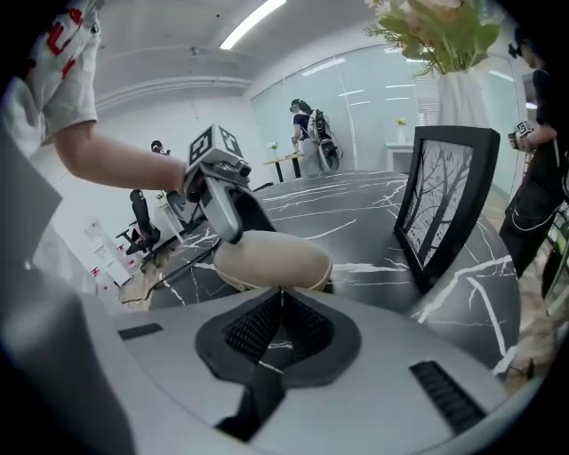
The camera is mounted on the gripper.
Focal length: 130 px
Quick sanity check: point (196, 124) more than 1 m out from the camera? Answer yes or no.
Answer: Yes
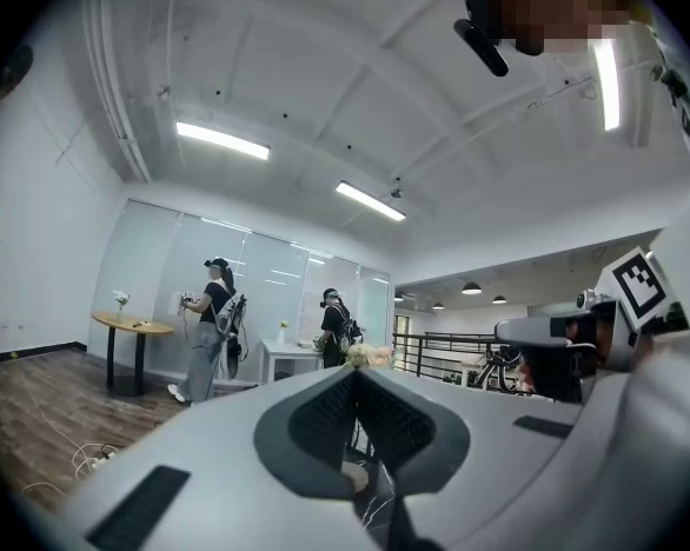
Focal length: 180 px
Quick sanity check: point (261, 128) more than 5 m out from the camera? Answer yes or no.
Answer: No
